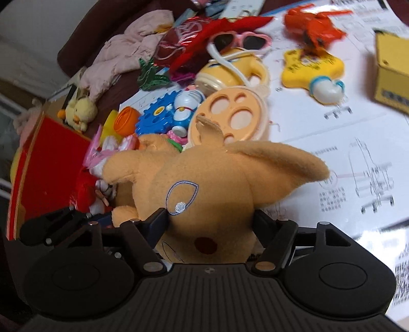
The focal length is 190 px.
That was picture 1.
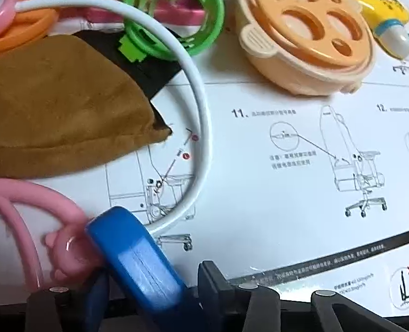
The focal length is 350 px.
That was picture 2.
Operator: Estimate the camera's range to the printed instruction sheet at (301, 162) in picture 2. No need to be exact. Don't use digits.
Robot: Nine inches.
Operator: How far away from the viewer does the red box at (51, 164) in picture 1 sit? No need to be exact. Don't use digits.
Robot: Twelve inches.
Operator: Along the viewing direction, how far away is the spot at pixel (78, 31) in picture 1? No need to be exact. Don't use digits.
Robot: Twenty-nine inches.
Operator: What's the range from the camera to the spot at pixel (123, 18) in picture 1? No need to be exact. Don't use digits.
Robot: Twenty-eight inches.
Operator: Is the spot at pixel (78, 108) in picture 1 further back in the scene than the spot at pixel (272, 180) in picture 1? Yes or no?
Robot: Yes.
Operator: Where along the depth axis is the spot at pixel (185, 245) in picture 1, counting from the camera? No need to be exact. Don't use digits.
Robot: Five inches.
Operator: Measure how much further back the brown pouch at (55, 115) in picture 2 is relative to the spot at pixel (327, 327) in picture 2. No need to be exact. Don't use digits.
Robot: Four inches.
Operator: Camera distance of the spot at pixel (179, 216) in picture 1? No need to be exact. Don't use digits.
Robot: Five inches.
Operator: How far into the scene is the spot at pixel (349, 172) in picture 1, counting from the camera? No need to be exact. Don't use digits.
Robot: Six inches.
